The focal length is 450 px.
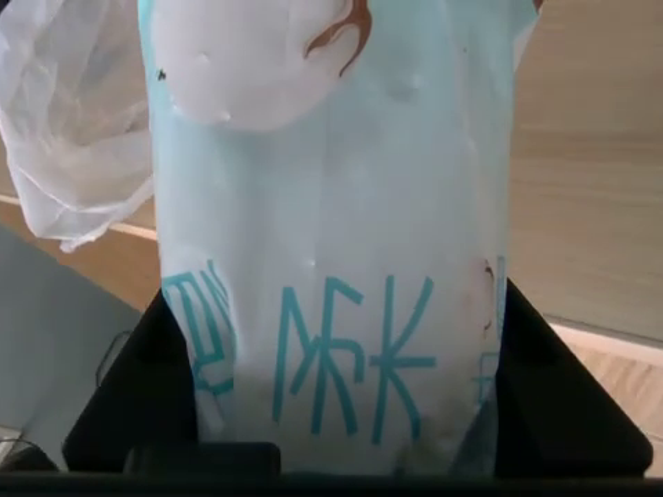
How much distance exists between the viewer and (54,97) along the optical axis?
481mm

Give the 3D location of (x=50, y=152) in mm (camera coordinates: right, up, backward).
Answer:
(-284, 97, -436)

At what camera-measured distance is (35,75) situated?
45.4 cm

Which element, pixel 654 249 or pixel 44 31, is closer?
pixel 654 249

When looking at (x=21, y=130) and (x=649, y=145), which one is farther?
(x=21, y=130)

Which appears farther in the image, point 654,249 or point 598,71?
point 598,71

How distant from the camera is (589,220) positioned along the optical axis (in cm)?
25.8

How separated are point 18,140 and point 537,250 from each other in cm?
45.5

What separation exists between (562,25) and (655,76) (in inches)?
3.17

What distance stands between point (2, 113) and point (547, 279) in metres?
0.49

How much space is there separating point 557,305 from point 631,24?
0.701 feet

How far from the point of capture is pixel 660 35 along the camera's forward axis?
0.30m

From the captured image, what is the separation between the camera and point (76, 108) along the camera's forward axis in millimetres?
505

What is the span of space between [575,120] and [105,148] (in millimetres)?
427

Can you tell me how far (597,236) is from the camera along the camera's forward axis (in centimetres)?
25.2

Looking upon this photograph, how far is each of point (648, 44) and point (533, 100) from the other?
2.95 inches

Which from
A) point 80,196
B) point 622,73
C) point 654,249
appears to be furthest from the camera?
point 80,196

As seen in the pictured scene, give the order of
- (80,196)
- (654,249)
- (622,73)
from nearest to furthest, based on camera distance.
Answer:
(654,249) → (622,73) → (80,196)

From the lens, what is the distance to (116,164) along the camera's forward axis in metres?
0.44

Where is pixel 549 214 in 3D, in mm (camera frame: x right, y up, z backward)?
(123, 19, -267)

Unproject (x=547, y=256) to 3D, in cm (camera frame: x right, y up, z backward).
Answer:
(11.7, -0.4, -25.6)

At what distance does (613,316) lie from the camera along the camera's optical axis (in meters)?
0.23

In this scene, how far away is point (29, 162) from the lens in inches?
16.10
